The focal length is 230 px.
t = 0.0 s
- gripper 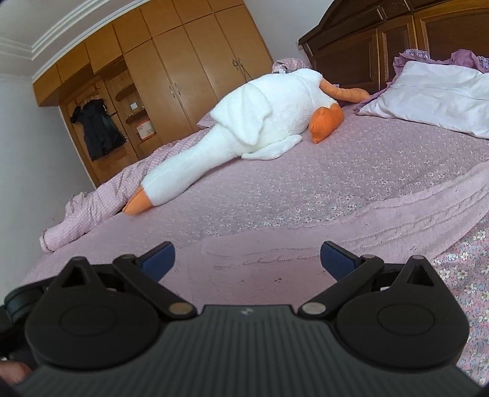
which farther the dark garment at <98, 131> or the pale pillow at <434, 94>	The dark garment
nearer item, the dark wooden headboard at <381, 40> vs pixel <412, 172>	Pixel <412, 172>
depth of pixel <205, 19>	85.5 inches
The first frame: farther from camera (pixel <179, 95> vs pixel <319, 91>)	Pixel <179, 95>
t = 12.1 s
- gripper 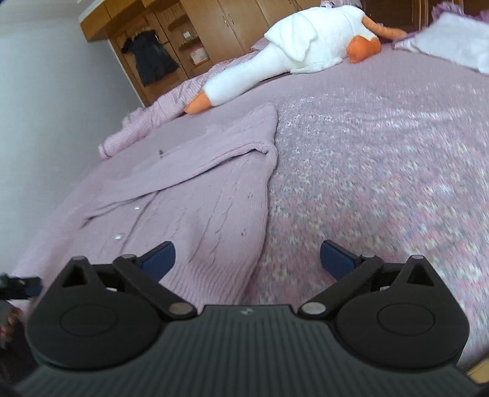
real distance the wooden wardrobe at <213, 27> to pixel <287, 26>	82.4 inches
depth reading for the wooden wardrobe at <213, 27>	87.2 inches
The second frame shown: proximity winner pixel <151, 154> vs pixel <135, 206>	Pixel <135, 206>
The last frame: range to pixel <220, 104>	32.2 inches
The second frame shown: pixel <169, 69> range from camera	114.8 inches
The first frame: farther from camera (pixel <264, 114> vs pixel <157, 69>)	Pixel <157, 69>
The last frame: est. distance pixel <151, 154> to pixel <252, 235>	22.4 inches
